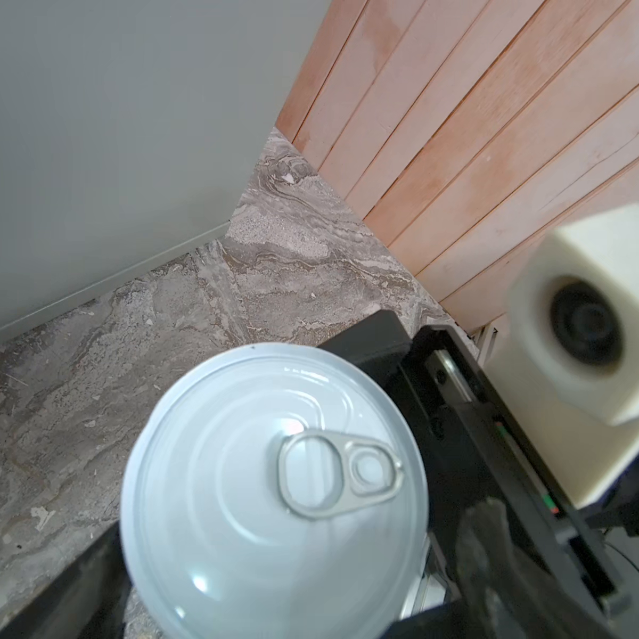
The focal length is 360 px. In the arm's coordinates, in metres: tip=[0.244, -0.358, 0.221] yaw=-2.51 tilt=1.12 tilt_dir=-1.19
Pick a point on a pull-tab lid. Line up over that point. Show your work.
Pull-tab lid: at (262, 553)
Where the gripper would land: (293, 537)
Error right in the picture ≈ -0.012 m
Error up in the picture ≈ -0.004 m
Picture right, in the arm's axes = (cos(yaw), sin(yaw)) = (cos(-2.51), sin(-2.51)) = (-0.807, -0.590)
Picture up, in the arm's axes = (-sin(yaw), cos(yaw)) = (0.590, -0.807)
Move = error right × picture right + error up × picture up = -0.012 × (-0.807, -0.590) + (-0.004) × (0.590, -0.807) = (0.007, 0.010) m
Target = tip + move = (0.244, -0.358) + (0.007, 0.010) = (0.251, -0.348) m
Distance to move = √(0.007² + 0.010²) = 0.012 m
Lined up to begin with (within 0.02 m)? 0.012 < 0.02, so yes
